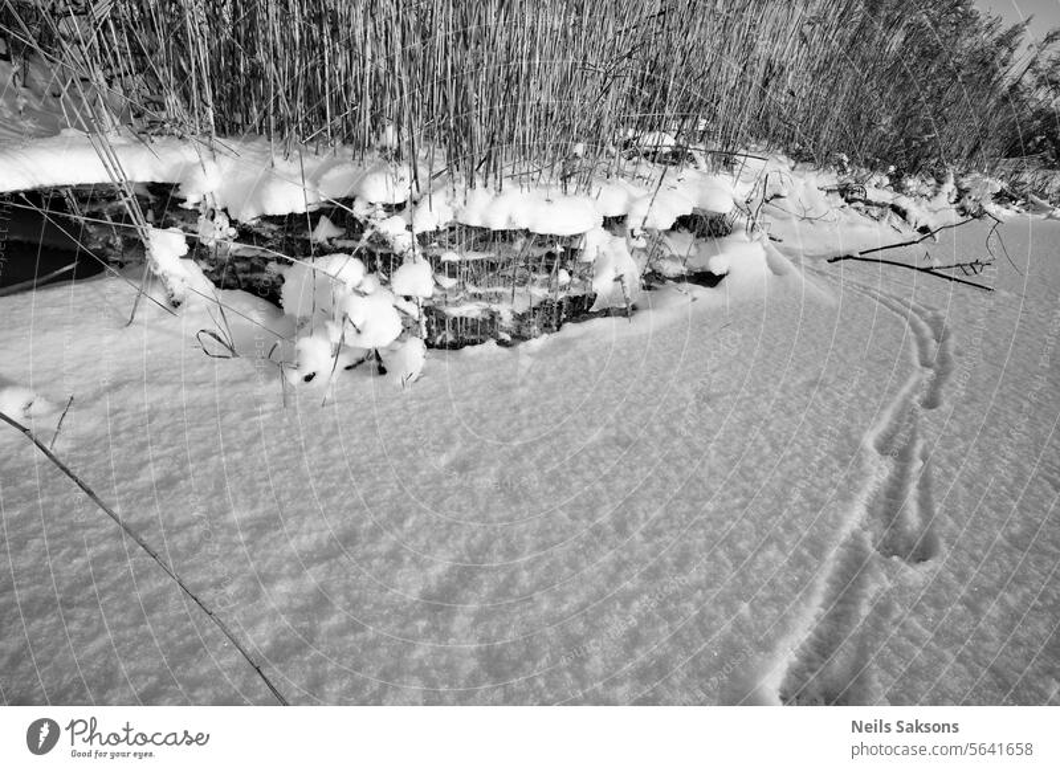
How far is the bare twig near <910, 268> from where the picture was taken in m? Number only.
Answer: 3.79
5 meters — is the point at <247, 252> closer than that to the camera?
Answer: yes
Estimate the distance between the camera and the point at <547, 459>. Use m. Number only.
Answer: 2.31
